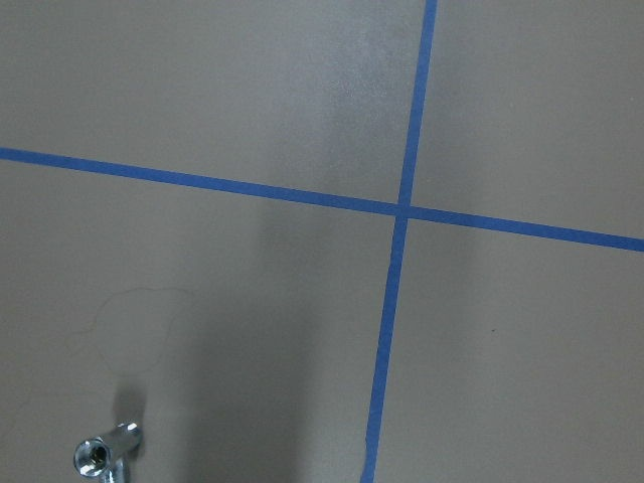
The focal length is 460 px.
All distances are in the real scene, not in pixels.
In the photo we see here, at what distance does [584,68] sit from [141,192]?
1.269ft

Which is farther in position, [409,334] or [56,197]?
[56,197]

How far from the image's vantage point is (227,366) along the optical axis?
36.2 cm

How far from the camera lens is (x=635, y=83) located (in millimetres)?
389

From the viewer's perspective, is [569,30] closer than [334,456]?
No

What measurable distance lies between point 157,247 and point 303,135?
0.15 m

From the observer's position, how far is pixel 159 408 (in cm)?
35.9

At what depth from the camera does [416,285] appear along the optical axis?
1.210 feet

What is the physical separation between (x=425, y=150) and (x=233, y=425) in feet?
0.88

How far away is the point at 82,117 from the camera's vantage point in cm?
39.7

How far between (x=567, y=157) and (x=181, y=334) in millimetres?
344

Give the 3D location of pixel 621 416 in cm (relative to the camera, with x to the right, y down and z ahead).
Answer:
(22.7, 13.4, 35.1)

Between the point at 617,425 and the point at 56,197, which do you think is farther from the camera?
the point at 56,197

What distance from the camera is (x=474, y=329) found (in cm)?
36.3

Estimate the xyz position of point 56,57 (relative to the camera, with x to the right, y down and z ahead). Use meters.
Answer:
(-0.233, -0.160, 0.405)

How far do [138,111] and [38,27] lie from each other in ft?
0.41

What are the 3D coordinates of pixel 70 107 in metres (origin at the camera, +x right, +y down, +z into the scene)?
(-0.216, -0.114, 0.398)

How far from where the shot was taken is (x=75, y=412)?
0.36m

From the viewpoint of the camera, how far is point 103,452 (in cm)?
31.2

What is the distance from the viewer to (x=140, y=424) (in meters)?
0.36

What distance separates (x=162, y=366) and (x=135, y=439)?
54 mm
